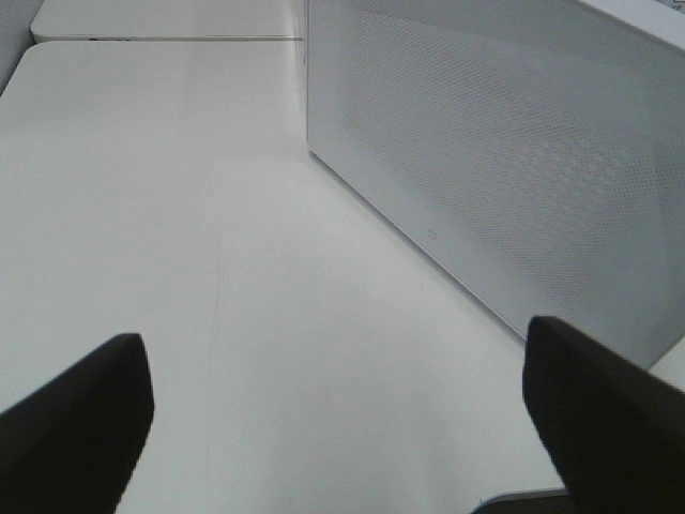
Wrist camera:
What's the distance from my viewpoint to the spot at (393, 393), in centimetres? 37.9 cm
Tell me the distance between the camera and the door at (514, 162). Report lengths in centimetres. 33.0 cm
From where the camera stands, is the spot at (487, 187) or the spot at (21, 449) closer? the spot at (21, 449)
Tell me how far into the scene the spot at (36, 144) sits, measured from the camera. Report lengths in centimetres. 54.6 cm
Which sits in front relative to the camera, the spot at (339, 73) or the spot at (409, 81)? the spot at (409, 81)
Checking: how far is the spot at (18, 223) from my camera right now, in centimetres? 47.4 cm
